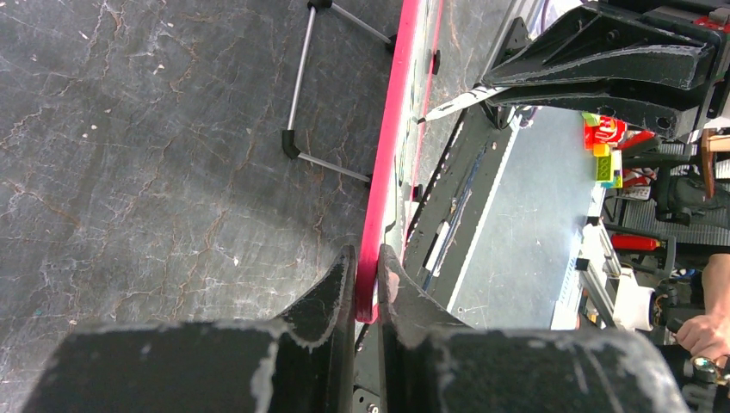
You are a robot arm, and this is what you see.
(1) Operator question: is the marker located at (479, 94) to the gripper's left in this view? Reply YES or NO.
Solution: NO.
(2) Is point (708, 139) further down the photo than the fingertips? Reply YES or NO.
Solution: NO.
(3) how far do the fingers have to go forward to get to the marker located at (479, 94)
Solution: 6.1 inches.
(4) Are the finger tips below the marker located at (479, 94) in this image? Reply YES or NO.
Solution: YES.
